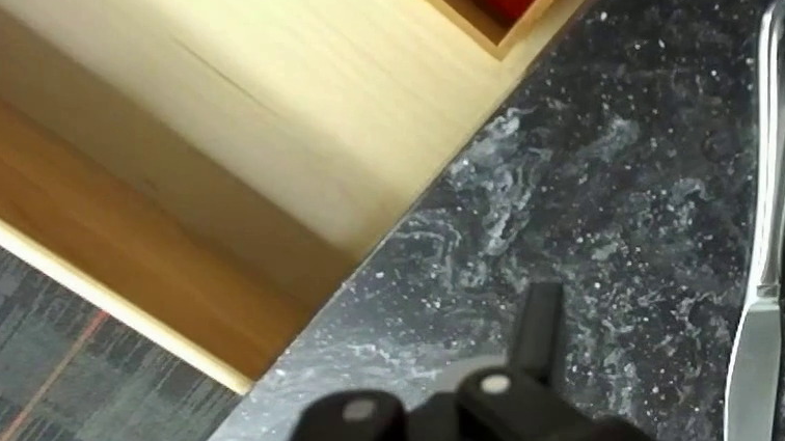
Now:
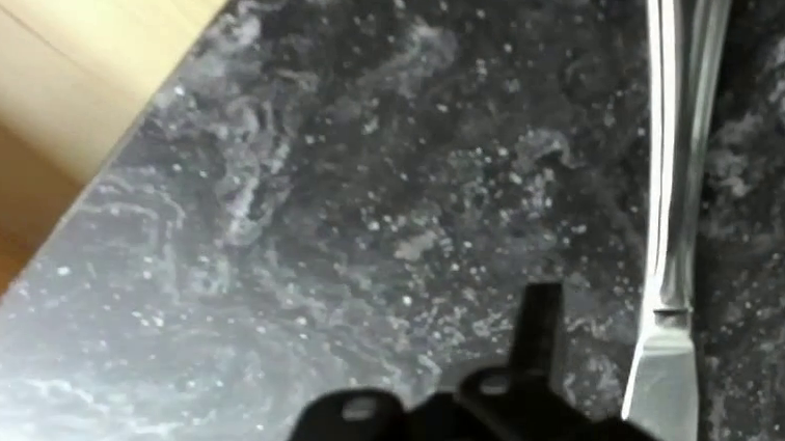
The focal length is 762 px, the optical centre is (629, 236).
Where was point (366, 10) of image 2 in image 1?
[585, 111]
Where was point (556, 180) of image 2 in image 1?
[695, 208]
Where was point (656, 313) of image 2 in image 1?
[757, 288]
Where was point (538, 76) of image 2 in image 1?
[688, 146]
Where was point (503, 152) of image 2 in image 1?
[663, 192]
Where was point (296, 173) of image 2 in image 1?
[533, 209]
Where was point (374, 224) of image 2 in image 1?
[580, 239]
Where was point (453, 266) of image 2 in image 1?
[628, 263]
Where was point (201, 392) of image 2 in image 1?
[460, 348]
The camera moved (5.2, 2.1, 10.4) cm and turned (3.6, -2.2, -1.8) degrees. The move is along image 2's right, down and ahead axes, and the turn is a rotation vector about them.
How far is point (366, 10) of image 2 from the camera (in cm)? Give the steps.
Match in image 1: (585, 111)
Lens distortion: small
With the camera's turn undone = (585, 111) rotated by (-3.6, 2.2, 1.8) degrees = (618, 159)
Parallax in x = 618 - 366 = 252 px
Pixels from centre = 618 - 629 = -11 px
Depth = (focal length · move right - pixels from centre · move ahead) / parallax = (762 · 5.2 - (-11) · 10.4) / 252 = (3962.4 - (-114.4)) / 252 = 4076.8 / 252 = 16.2 cm
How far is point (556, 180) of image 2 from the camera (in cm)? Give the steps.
Match in image 1: (695, 208)
Lens distortion: small
With the camera's turn undone = (695, 208) rotated by (-3.6, 2.2, 1.8) degrees = (725, 258)
Parallax in x = 725 - 556 = 169 px
Pixels from centre = 725 - 629 = 96 px
Depth = (focal length · move right - pixels from centre · move ahead) / parallax = (762 · 5.2 - 96 · 10.4) / 169 = (3962.4 - 998.4) / 169 = 2964 / 169 = 17.5 cm
